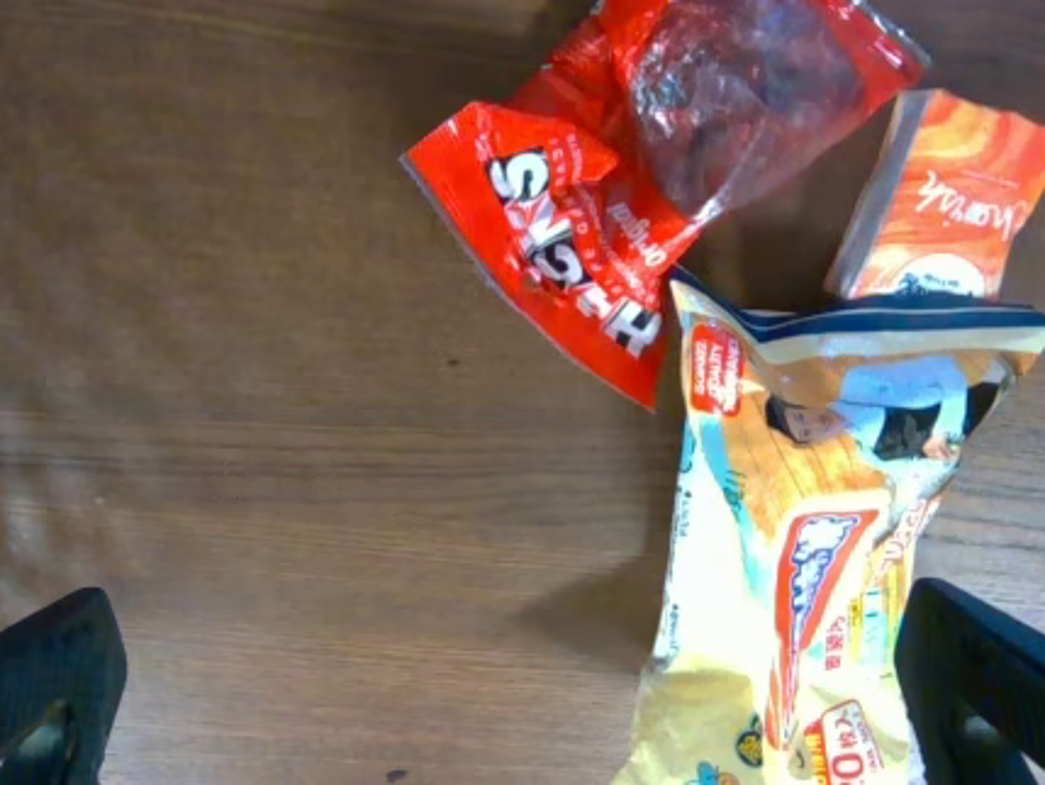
If the orange packet at <970, 159> were nudged slightly to the left in the image, would the gap between it and the red snack packet at <734, 62> in the photo shrink?
(A) yes
(B) no
Answer: A
To guide a person at the camera from the orange packet at <970, 159> to the red snack packet at <734, 62>, do I say go left or right?
(A) left
(B) right
Answer: A
